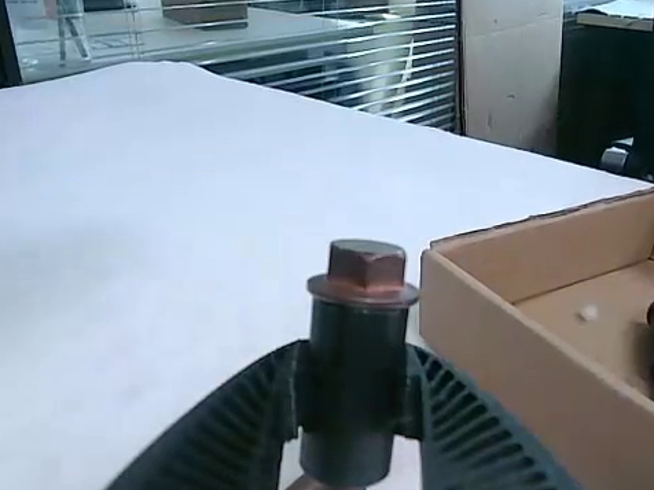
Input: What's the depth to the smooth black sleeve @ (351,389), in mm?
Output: roughly 121mm
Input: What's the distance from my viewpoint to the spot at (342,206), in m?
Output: roughly 0.409m
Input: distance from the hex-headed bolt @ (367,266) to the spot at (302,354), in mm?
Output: roughly 24mm
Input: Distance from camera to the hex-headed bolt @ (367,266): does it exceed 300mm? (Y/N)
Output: N
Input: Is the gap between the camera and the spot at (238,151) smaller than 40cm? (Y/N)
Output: N
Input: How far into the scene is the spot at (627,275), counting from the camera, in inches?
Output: roughly 11.8in
